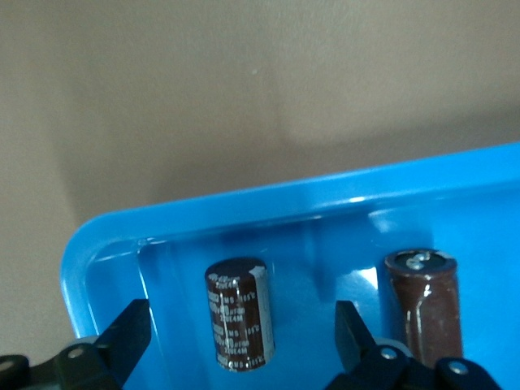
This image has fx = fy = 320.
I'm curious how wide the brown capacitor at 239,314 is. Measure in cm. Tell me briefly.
From the image, the width of the brown capacitor at 239,314 is estimated at 2.8 centimetres.
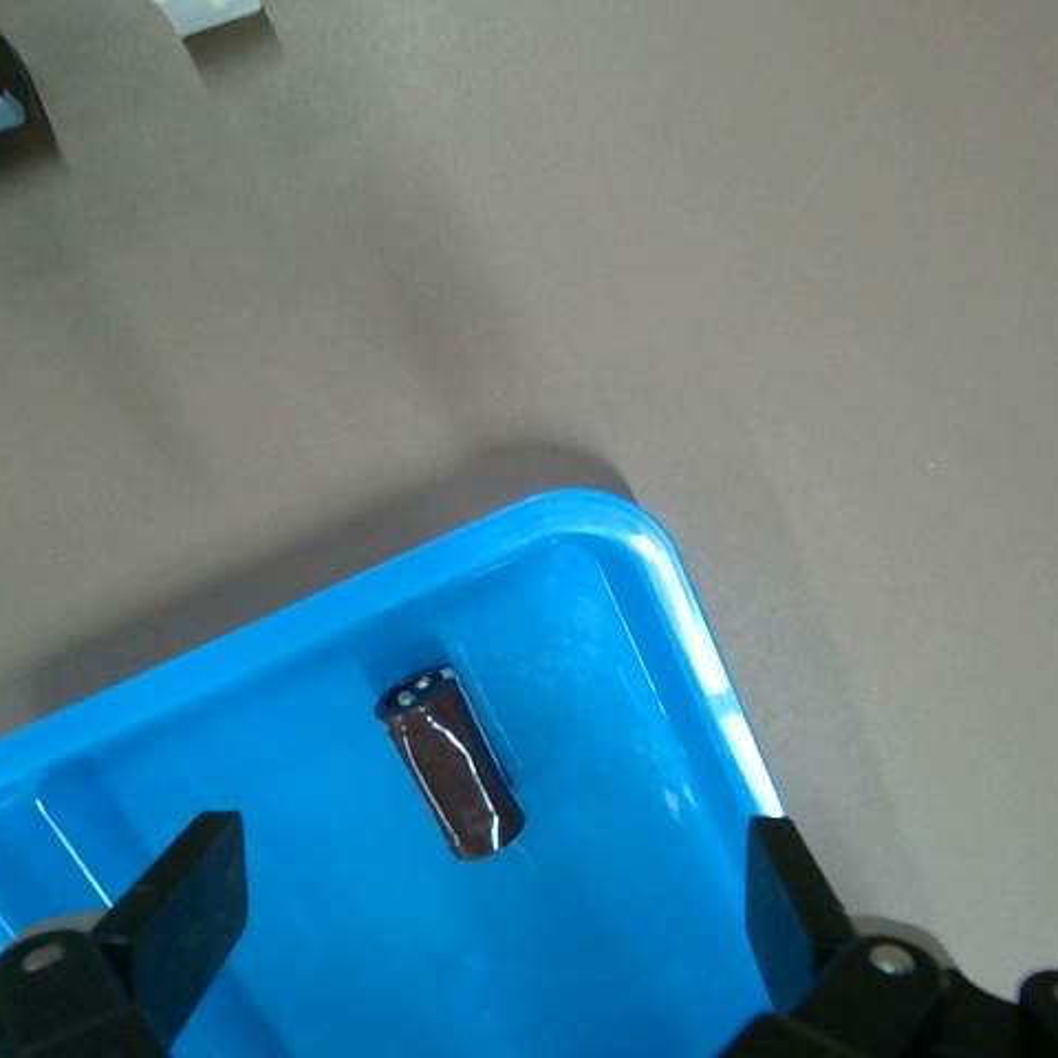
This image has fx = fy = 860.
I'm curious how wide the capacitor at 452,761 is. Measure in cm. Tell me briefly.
From the image, the width of the capacitor at 452,761 is estimated at 2.6 centimetres.
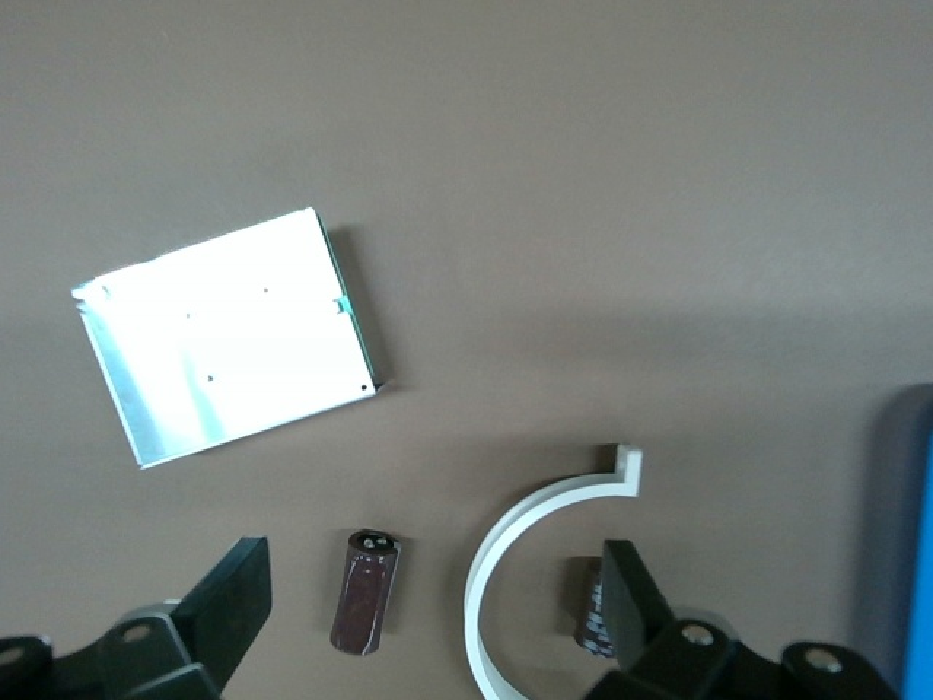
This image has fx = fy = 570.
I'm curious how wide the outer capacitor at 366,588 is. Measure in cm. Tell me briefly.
From the image, the width of the outer capacitor at 366,588 is estimated at 2.7 centimetres.
